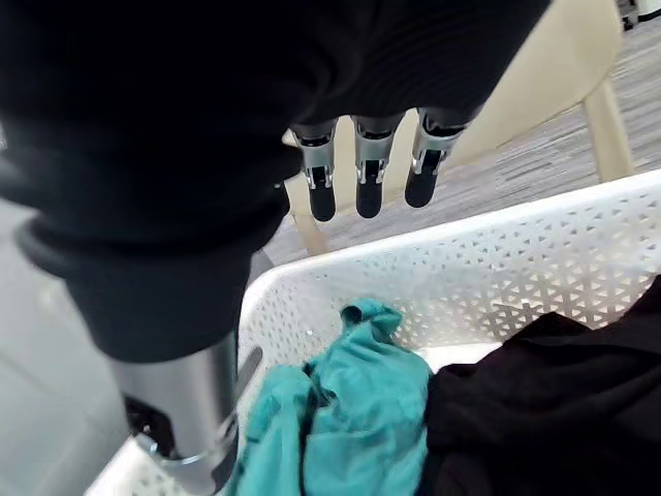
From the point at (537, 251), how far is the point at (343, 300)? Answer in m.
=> 0.189 m
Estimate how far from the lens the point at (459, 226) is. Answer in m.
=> 0.287 m
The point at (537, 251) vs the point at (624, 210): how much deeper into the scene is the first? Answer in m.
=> 0.038 m
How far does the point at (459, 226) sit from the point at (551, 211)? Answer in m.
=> 0.066 m
